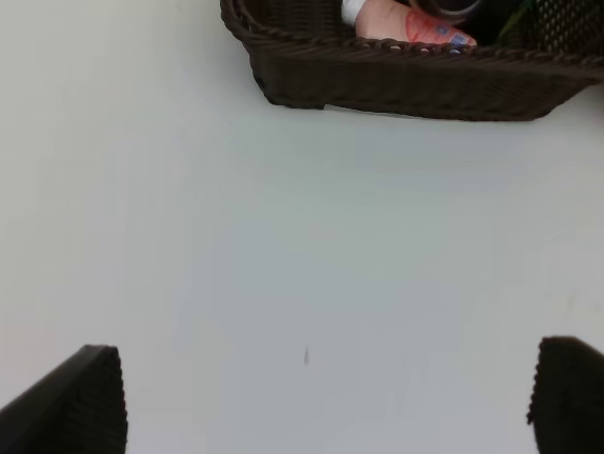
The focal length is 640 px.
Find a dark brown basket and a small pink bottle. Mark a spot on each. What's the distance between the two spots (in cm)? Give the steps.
Dark brown basket: at (576, 40), depth ~ 48.9 cm
Small pink bottle: at (377, 17), depth ~ 48.5 cm
Offset in the image plane ~ 15.1 cm
Depth offset = 48.9 - 48.5 = 0.4 cm
Distance = sqrt(offset in the image plane**2 + depth offset**2) = sqrt(15.1**2 + 0.4**2) = 15.1 cm
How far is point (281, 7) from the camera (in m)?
0.526
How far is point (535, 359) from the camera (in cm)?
43.5
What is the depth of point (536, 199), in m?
0.493
